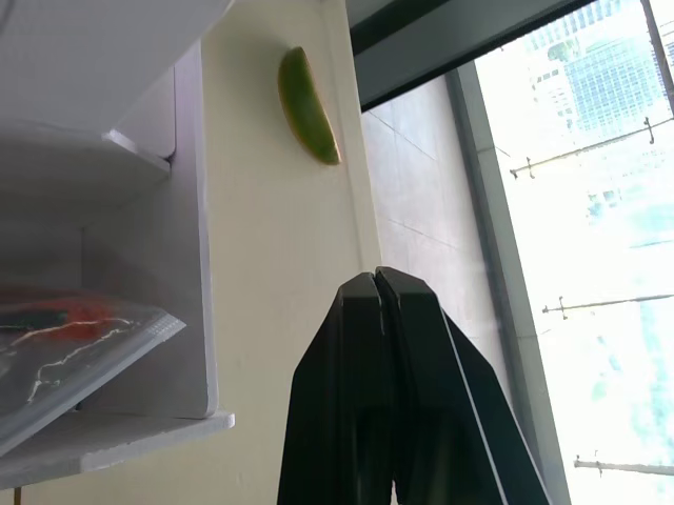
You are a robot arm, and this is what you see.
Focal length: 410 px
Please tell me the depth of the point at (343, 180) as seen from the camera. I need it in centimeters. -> 51.8
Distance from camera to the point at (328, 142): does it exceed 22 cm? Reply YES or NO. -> YES
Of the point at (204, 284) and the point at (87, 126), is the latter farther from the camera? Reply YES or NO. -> NO
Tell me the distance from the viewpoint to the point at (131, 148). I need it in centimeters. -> 16.9
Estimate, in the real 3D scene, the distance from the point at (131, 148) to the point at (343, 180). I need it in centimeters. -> 36.4
